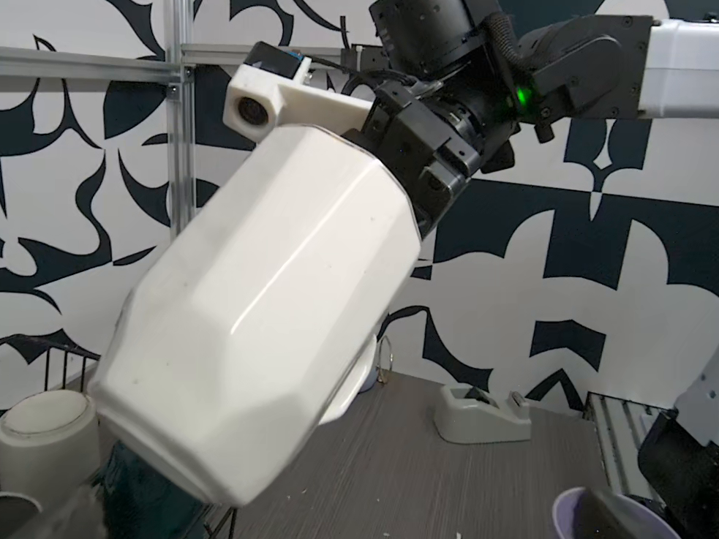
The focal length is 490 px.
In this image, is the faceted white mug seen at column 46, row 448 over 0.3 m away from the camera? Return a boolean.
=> true
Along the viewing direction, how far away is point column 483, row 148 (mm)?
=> 313 mm
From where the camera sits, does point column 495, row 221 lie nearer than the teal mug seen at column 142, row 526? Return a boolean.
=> false
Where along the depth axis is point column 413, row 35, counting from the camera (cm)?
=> 28.8 cm
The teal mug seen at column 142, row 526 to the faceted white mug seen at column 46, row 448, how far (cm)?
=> 12.6 cm
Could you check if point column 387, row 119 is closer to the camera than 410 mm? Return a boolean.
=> true
